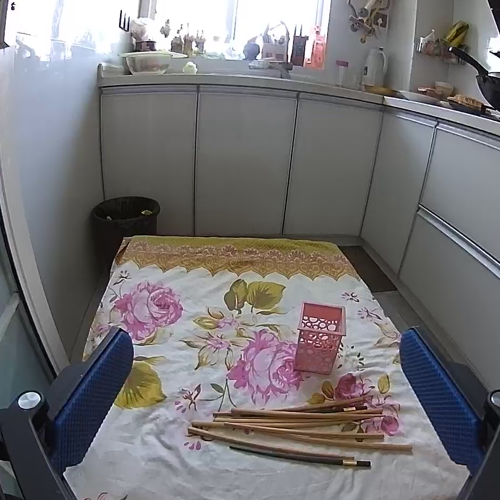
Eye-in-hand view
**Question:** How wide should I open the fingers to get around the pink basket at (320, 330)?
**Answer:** 6.9 centimeters.

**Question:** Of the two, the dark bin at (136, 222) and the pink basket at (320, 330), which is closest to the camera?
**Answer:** The pink basket.

